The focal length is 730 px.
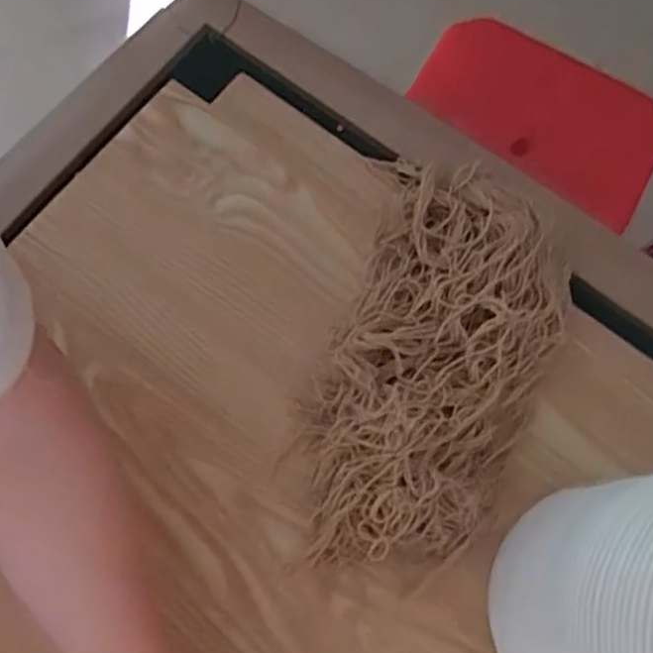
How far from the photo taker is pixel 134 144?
0.598 metres

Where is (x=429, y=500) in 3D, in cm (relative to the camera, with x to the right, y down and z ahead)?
(6.8, 11.4, 47.6)

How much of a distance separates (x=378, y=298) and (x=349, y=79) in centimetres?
21.1

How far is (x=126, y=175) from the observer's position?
0.585 metres

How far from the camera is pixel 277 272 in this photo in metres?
0.573

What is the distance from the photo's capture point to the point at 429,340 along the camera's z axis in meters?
0.512

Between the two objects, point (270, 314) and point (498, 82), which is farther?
point (498, 82)

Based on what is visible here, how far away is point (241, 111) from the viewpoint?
0.612 meters

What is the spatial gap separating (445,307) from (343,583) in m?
0.204

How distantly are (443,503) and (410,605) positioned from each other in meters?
0.076

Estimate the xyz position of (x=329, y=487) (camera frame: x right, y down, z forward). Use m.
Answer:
(0.002, 0.110, 0.496)

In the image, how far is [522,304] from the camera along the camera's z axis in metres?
0.510

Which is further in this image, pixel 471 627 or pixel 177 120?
pixel 177 120

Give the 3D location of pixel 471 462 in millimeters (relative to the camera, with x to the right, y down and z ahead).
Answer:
(101, 95, 507)

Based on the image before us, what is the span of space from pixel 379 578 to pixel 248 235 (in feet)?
0.917

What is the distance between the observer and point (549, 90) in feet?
2.810

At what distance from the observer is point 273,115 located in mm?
612

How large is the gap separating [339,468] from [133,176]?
28.7 cm

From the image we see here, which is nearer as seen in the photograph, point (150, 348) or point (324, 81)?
point (150, 348)

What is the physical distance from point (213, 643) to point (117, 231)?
1.034 feet

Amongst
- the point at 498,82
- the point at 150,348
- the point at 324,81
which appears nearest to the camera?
the point at 150,348

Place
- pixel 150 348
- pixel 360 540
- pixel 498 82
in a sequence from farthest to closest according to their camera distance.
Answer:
pixel 498 82, pixel 150 348, pixel 360 540

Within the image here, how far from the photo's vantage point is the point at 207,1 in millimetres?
638
